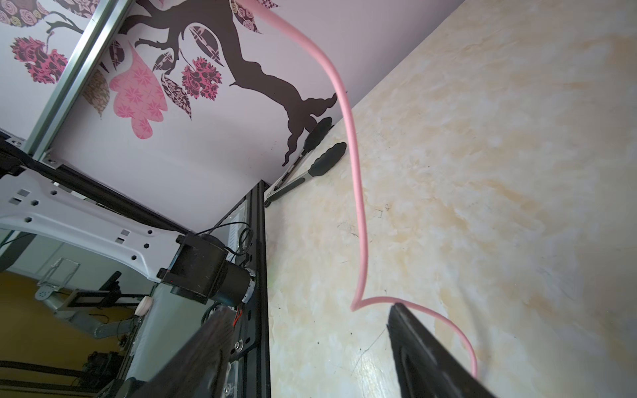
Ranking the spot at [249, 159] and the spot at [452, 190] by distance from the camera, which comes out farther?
The spot at [249, 159].
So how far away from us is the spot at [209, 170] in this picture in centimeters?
About 62.4 cm.
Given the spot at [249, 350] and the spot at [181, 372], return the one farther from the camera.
The spot at [249, 350].
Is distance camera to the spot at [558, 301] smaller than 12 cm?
No.
